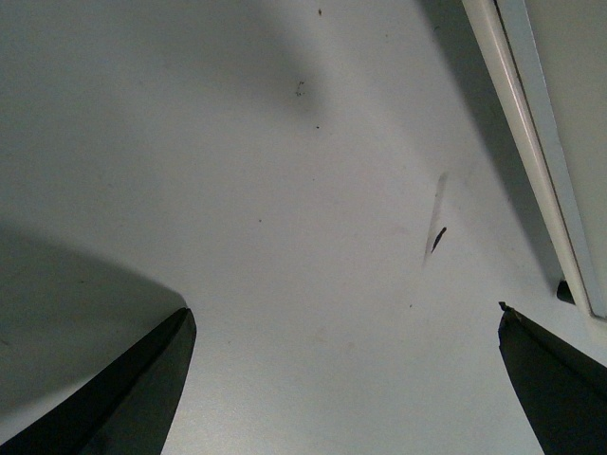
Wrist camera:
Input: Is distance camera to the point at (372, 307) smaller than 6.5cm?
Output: No.
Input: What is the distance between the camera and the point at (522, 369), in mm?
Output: About 90mm.
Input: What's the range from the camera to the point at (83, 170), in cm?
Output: About 8.0cm.
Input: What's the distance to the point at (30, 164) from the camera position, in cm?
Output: About 7.4cm.
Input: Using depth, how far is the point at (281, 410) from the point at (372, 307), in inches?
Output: About 2.1in.
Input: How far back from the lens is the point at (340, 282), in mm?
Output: About 138mm.
